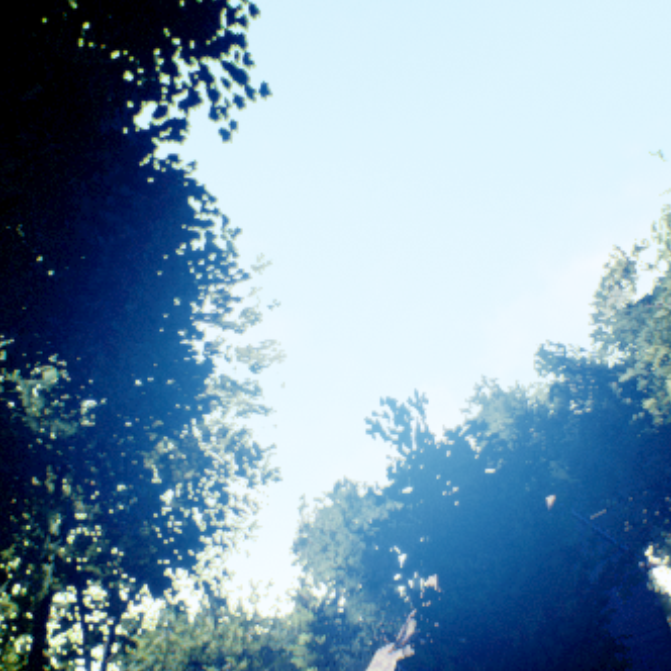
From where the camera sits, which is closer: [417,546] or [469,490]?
[469,490]

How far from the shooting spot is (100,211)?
1289 centimetres

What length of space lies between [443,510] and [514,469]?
142cm

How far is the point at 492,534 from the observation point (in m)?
10.6

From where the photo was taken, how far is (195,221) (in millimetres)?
18342

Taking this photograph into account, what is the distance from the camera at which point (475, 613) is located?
388 inches

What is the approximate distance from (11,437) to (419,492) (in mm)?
13628

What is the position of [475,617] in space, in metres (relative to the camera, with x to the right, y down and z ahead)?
(2.22, 4.43, 9.86)

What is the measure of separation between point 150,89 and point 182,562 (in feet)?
82.0

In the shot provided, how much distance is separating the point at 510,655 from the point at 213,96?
9.48m

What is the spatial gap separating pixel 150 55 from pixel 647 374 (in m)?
72.7

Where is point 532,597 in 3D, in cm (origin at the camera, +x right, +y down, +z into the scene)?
(304, 402, 957)

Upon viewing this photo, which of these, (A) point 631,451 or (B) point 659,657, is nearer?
(B) point 659,657

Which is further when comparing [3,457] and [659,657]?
[659,657]

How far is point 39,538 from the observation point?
2127 cm

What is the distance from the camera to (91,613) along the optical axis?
29838 mm

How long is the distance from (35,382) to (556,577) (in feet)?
55.7

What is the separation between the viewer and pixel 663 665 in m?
31.8

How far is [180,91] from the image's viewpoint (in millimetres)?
9774

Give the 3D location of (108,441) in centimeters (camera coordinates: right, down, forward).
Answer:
(-545, 261, 1627)

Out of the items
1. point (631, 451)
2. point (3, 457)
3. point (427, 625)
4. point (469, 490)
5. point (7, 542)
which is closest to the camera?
point (427, 625)

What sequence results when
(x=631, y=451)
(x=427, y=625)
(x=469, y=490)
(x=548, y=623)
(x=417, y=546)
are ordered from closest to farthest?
(x=548, y=623), (x=427, y=625), (x=469, y=490), (x=417, y=546), (x=631, y=451)

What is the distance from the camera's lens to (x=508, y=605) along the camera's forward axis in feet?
31.9
